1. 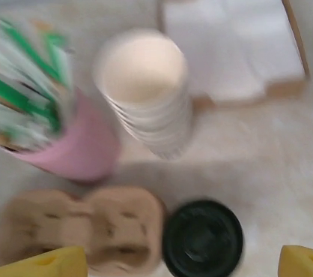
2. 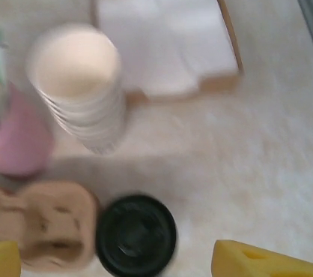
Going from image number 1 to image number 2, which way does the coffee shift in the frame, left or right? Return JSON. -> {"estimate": "left"}
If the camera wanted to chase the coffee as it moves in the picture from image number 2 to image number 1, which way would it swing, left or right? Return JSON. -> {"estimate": "right"}
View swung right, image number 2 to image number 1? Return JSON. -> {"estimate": "no"}
